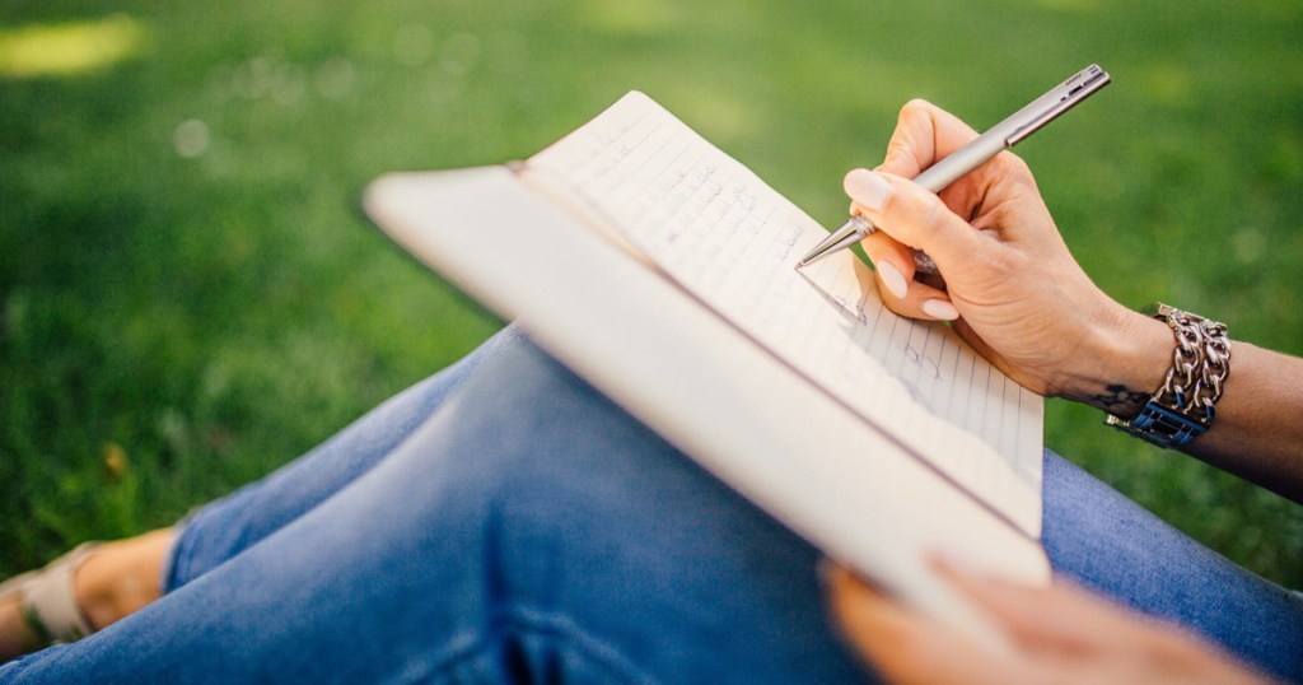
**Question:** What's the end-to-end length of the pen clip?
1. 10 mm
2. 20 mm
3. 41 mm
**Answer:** 3

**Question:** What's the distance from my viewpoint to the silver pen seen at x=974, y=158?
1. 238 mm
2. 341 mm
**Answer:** 2

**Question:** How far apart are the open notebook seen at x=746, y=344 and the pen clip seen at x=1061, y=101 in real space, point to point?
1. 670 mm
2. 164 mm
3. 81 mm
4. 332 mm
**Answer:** 2

